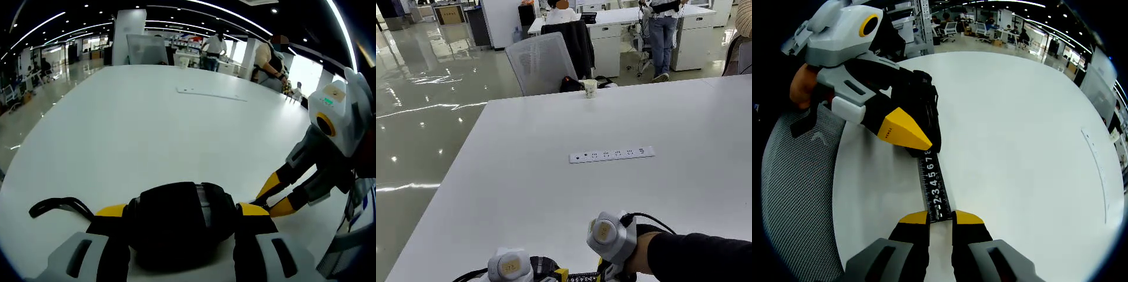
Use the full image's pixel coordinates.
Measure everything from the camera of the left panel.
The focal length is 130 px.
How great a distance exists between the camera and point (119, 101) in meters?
0.33

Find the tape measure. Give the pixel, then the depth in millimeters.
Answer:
[175,234], 61 millimeters

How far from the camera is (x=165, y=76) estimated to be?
0.61 m

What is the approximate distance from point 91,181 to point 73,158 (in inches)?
2.61

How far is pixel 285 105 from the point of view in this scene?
0.76 meters

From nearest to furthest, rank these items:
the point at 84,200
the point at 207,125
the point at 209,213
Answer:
1. the point at 209,213
2. the point at 84,200
3. the point at 207,125

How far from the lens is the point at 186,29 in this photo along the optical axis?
468.0 centimetres

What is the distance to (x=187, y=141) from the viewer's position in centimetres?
25.2

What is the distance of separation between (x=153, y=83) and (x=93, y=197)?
47.7cm

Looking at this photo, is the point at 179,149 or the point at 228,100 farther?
the point at 228,100

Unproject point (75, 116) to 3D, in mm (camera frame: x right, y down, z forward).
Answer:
(-290, -66, 253)

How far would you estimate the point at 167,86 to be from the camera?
18.86 inches

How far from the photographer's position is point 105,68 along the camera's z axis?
69.6 cm

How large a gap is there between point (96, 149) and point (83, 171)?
0.05 meters

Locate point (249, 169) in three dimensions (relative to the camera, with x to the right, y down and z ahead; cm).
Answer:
(11.0, 5.1, 22.1)

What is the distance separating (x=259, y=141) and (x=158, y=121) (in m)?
0.25

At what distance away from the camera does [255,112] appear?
17.82 inches

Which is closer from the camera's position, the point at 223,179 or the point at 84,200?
the point at 84,200
